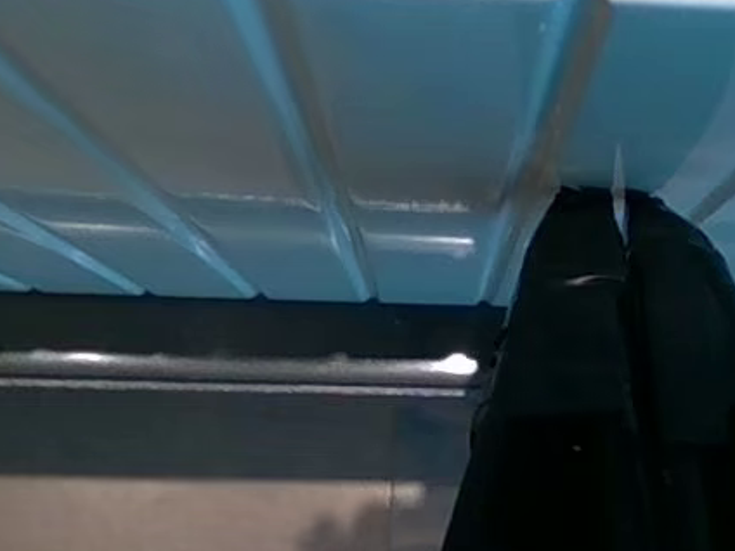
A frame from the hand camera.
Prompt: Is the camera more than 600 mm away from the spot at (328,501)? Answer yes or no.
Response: no

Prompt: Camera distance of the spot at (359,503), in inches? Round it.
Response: 19 in

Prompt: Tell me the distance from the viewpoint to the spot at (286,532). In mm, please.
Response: 474 mm

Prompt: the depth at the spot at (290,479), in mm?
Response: 477 mm

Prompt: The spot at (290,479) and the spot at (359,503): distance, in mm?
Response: 31 mm

